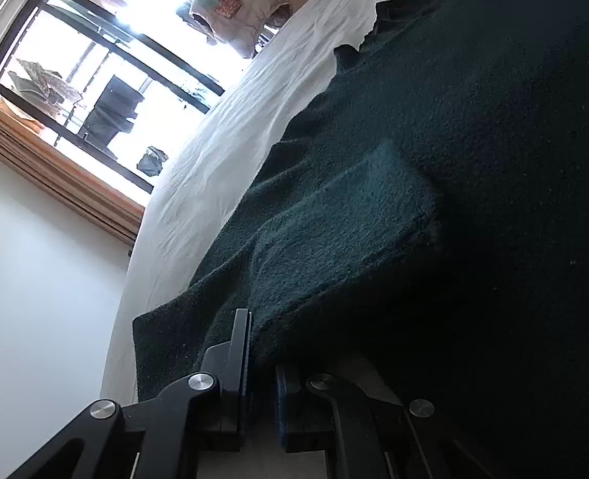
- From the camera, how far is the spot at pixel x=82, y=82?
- Seen from the camera, the spot at pixel x=82, y=82 lies at a depth of 1.92 meters.
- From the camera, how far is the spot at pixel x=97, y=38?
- Seen from the camera, the spot at pixel x=97, y=38 lies at a depth of 1.68 meters.
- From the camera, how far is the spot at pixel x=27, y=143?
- Seen from the camera, the spot at pixel x=27, y=143 lies at a depth of 1.57 meters.
